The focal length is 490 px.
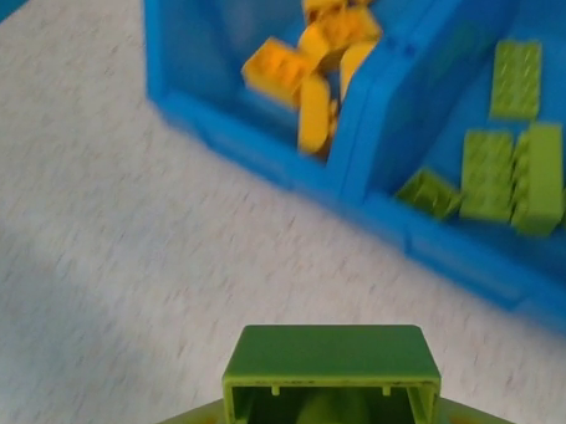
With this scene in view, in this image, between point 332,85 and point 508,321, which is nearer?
point 508,321

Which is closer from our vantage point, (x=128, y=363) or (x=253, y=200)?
(x=128, y=363)

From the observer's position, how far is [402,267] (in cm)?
30.6

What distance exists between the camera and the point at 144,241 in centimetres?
35.2

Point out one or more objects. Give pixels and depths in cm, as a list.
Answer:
- light green brick (331,419): 7.0 cm
- tray (231,127): 31.1 cm

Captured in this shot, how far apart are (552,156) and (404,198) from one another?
0.092 meters

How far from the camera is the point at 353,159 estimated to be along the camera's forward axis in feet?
0.840

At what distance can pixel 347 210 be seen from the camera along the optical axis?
28.4cm

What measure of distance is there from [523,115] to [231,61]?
0.211 meters

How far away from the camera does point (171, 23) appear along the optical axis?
1.008ft

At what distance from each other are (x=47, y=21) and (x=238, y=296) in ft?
1.102

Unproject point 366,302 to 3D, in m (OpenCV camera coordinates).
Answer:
(0.053, 0.057, 0.301)

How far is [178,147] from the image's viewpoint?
384mm

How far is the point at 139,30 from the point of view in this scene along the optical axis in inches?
17.74

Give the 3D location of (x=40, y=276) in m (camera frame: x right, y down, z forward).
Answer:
(-0.170, 0.046, 0.355)

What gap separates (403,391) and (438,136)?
11.32 inches

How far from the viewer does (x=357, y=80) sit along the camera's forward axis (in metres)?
0.237

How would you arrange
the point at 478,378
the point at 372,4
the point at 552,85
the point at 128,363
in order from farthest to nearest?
the point at 372,4, the point at 552,85, the point at 128,363, the point at 478,378
